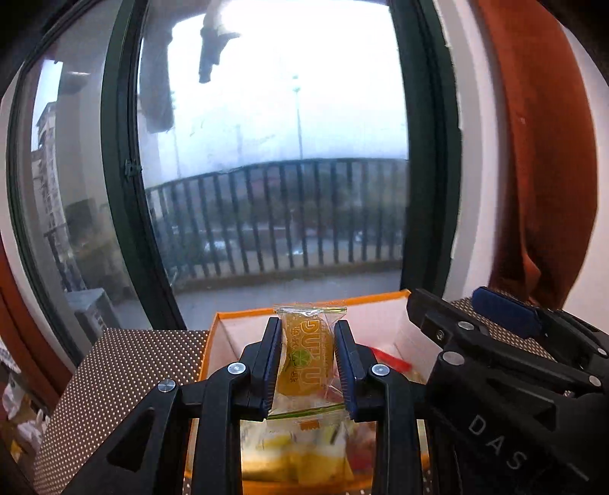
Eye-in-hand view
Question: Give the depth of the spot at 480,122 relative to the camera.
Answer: Roughly 0.337 m from the viewpoint.

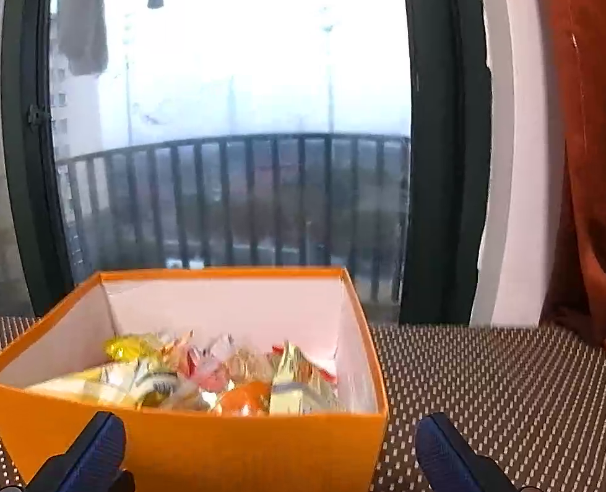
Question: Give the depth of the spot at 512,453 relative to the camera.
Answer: Roughly 0.278 m from the viewpoint.

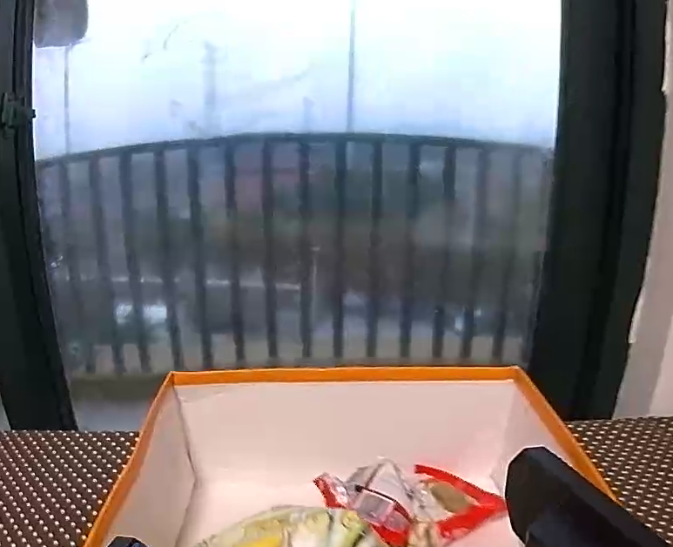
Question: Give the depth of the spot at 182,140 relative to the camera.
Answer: Roughly 0.654 m from the viewpoint.

